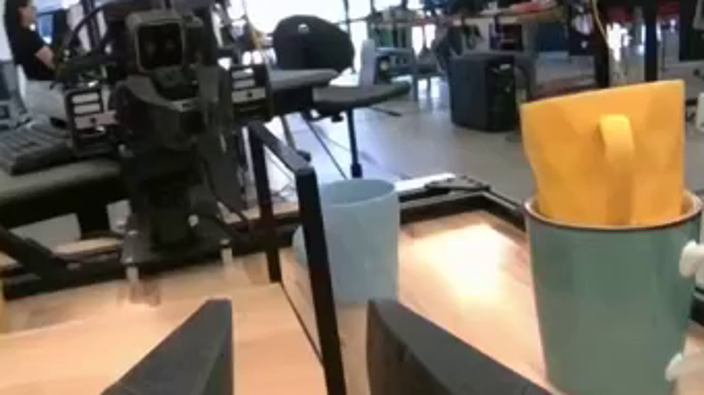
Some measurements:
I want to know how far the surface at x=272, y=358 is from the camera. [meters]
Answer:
Roughly 0.429 m
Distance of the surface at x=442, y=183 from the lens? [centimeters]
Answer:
Roughly 88.7 cm
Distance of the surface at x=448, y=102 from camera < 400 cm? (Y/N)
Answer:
N
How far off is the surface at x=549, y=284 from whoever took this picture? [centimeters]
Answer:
Roughly 43.5 cm
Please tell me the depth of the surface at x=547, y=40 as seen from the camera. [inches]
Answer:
Roughly 192.6 in
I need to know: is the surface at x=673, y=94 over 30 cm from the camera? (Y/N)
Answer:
Y
